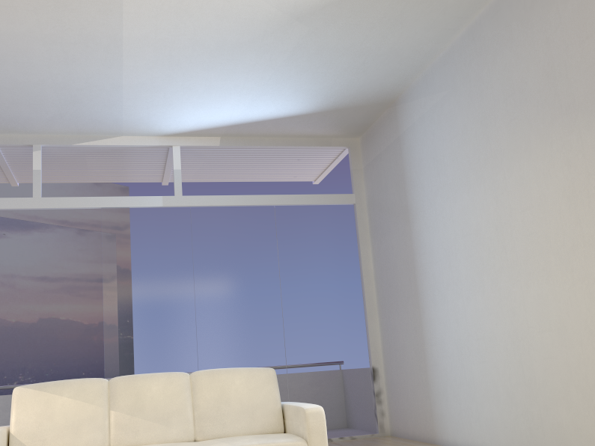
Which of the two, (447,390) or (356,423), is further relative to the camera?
(356,423)

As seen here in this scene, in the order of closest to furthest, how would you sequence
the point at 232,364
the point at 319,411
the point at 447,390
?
the point at 319,411 → the point at 447,390 → the point at 232,364

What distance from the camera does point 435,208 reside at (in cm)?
640

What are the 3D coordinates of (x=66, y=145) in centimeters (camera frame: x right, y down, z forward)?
(-261, -87, 742)

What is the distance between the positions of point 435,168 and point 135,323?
3.57m

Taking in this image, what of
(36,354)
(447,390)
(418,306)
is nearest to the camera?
(447,390)

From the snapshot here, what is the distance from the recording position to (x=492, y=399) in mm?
5484

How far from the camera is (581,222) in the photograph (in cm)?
441

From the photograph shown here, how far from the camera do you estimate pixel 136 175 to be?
8.78 m

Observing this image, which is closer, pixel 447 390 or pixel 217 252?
pixel 447 390

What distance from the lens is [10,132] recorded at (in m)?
7.21

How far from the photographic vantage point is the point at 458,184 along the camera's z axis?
5.96 meters

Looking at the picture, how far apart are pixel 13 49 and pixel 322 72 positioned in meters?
2.76

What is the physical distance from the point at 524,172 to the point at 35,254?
10.2 m

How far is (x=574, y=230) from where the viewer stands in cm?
448

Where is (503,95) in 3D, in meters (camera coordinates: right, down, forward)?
(1.61, -1.00, 5.26)

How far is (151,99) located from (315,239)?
8.32 ft

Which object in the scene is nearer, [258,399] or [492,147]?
[258,399]

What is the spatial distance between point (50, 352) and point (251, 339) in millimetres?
6633

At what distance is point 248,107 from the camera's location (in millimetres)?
7085

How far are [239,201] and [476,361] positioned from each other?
3.34m

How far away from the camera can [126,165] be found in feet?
27.4

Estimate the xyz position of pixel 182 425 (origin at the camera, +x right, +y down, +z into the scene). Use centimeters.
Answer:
(-80, 141, 457)
